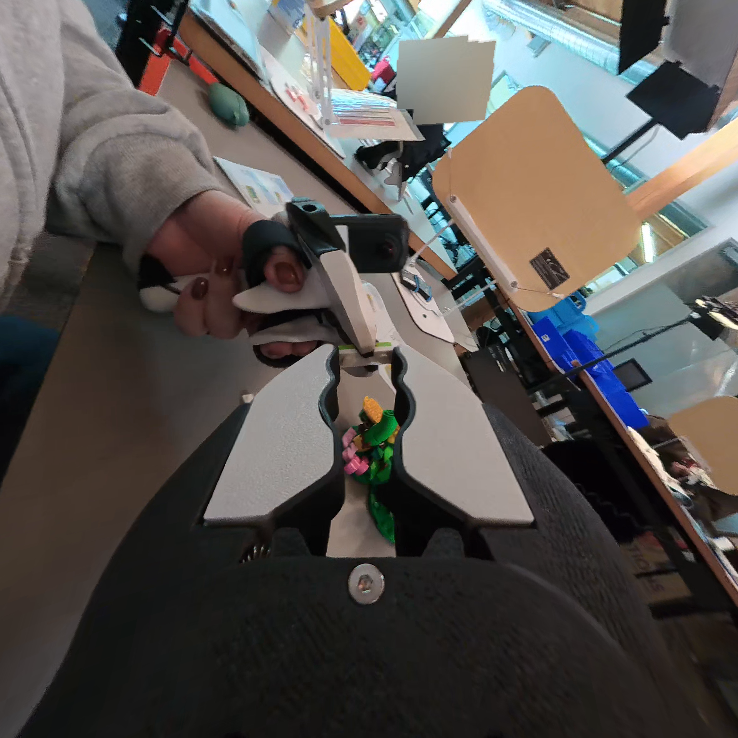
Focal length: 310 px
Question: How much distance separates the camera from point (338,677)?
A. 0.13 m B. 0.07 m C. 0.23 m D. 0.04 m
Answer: D. 0.04 m

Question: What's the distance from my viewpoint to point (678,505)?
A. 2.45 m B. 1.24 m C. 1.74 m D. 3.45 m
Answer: B. 1.24 m

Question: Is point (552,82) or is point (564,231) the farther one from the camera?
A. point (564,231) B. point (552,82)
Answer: B. point (552,82)

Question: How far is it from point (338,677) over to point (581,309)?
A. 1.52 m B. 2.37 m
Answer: B. 2.37 m

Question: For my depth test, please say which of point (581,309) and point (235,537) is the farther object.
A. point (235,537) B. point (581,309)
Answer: B. point (581,309)

